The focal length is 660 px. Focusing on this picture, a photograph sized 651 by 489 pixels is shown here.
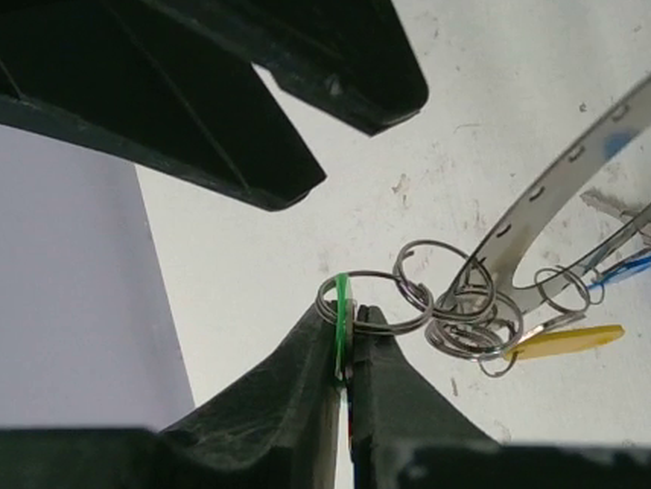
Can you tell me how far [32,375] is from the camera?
62.8 cm

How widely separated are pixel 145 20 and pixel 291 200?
5.0 centimetres

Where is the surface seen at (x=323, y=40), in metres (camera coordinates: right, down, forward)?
(0.000, -0.032, 0.105)

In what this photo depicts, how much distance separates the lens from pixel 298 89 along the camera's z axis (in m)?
0.110

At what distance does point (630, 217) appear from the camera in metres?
0.292

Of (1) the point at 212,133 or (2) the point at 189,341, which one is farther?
(2) the point at 189,341

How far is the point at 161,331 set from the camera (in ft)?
2.332

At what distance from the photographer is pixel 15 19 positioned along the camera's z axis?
5.18 inches

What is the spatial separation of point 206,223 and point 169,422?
0.249 meters

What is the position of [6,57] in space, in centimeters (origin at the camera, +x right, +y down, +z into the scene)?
(-6.0, -3.6, 12.9)

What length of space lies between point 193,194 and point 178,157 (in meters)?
0.464

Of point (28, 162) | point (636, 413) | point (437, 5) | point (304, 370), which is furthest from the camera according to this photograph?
point (28, 162)

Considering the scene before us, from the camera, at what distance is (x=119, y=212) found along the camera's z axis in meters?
0.703

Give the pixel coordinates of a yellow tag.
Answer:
(565, 341)

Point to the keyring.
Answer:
(583,168)

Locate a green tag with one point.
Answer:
[341, 300]

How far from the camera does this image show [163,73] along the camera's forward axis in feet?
0.470

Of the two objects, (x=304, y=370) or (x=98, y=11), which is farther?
(x=98, y=11)

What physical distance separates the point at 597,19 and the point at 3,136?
55.0 cm

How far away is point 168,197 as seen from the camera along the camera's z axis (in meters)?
0.633
